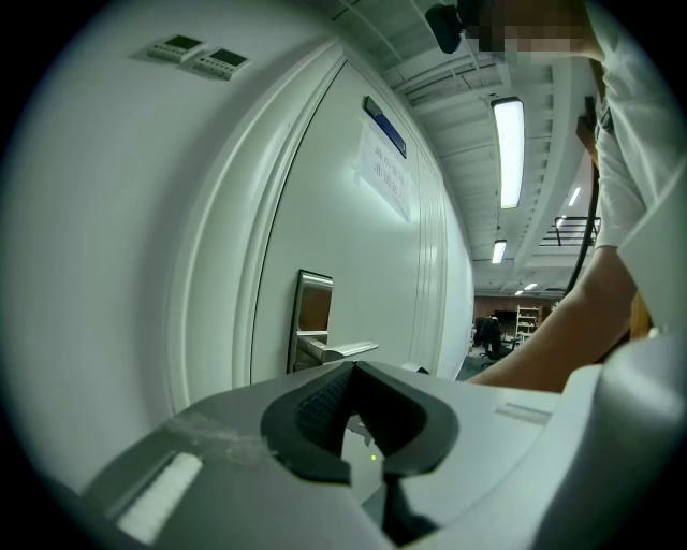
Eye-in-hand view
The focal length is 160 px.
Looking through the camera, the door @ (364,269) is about 0.38 m away.
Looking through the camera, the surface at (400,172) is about 0.54 m away.
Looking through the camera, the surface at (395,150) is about 0.52 m away.
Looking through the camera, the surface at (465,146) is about 0.95 m away.
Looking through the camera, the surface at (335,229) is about 0.32 m away.
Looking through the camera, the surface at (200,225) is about 0.14 m away.
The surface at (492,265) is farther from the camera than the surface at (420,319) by 2.27 m.
